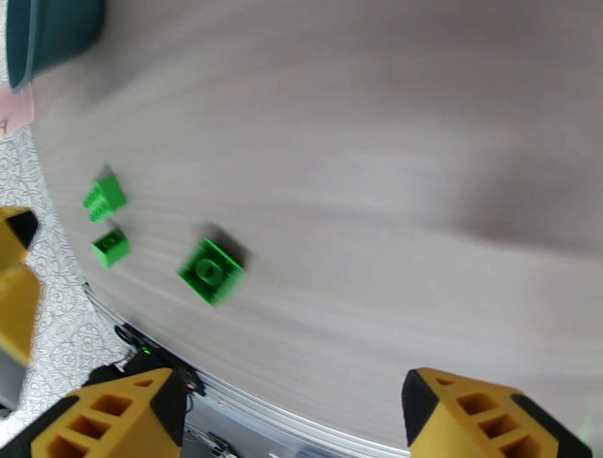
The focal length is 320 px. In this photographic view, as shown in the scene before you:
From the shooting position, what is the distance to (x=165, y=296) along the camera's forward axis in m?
0.298

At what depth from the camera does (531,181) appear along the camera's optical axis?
0.091 m

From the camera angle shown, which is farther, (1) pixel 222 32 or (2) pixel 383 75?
(1) pixel 222 32

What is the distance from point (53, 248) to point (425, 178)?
2.306 ft

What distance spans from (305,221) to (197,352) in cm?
26.1

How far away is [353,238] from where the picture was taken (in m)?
0.146

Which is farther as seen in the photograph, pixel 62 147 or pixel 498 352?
pixel 62 147

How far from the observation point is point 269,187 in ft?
0.514

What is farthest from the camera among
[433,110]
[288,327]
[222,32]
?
[288,327]

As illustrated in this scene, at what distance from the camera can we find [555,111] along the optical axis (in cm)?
7.3

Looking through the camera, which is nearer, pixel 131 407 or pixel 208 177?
pixel 131 407

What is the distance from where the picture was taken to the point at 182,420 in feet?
0.284

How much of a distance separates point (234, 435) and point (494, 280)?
554 mm

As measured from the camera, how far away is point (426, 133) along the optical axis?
105mm

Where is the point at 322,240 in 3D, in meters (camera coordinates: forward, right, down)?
(0.157, 0.011, 0.004)

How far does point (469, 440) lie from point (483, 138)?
0.095 metres

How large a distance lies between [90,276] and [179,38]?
0.496 meters

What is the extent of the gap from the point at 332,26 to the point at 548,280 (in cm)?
13.6

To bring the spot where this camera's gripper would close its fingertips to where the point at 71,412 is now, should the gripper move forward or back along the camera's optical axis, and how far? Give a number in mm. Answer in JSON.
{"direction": "back", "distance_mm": 37}

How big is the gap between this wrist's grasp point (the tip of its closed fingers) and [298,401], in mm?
206

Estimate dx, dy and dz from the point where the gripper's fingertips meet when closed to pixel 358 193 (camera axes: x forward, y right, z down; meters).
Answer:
(0.043, 0.022, -0.065)

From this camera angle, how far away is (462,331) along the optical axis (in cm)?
13.8

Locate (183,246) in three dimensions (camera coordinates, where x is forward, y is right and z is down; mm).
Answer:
(229, -88, 11)

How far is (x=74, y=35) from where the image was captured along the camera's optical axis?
0.453 feet

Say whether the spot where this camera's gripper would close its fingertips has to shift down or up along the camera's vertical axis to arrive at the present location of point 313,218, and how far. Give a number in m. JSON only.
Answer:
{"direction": "up", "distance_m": 0.056}

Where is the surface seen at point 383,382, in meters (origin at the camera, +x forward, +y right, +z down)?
(0.189, 0.055, 0.100)

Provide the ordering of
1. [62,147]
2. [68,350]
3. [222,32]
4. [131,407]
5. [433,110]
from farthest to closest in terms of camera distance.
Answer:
1. [68,350]
2. [62,147]
3. [222,32]
4. [433,110]
5. [131,407]
